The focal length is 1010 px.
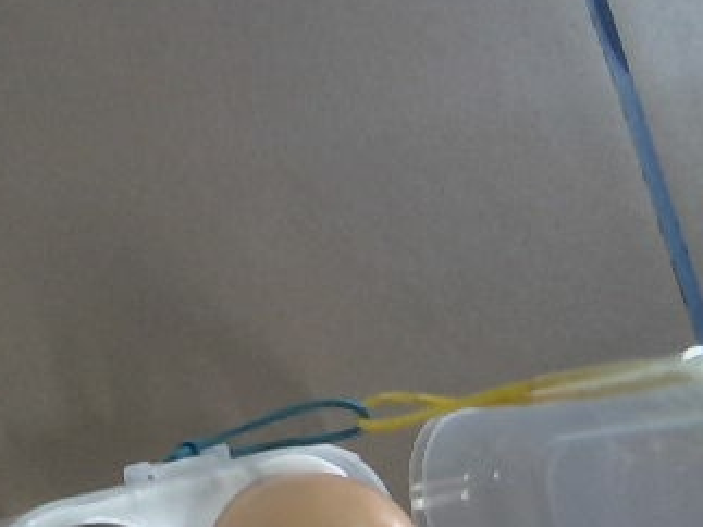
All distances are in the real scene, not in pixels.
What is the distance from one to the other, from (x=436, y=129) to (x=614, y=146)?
82 millimetres

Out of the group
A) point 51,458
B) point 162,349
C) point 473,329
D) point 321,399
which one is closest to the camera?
point 51,458

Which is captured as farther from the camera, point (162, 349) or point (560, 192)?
point (560, 192)

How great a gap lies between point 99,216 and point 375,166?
0.09 m

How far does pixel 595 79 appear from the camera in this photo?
14.75 inches

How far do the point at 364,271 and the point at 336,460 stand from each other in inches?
3.09

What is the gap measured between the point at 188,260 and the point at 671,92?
0.22 metres

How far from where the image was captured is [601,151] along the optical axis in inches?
14.46

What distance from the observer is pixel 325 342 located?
0.28 meters

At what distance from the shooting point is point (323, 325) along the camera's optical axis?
0.28 meters

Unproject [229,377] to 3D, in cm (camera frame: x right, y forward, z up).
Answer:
(-3.1, 25.6, -2.9)

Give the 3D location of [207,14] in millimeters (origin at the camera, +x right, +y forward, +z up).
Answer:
(-39, 281, 68)

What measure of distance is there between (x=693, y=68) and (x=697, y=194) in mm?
52

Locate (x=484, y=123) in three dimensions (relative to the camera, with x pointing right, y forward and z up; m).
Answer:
(0.041, 0.336, 0.044)

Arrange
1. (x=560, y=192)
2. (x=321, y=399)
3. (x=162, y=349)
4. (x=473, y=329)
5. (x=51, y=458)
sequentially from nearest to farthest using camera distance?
(x=51, y=458) < (x=162, y=349) < (x=321, y=399) < (x=473, y=329) < (x=560, y=192)

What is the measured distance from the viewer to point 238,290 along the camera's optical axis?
0.26 metres

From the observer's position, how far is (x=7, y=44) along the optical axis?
0.795 feet

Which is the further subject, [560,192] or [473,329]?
[560,192]

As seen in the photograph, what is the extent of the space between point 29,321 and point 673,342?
0.760 feet

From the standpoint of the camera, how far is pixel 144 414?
23.9cm

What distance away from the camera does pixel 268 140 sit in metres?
0.28

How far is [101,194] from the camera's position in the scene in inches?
9.73

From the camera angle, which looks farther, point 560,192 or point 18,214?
point 560,192
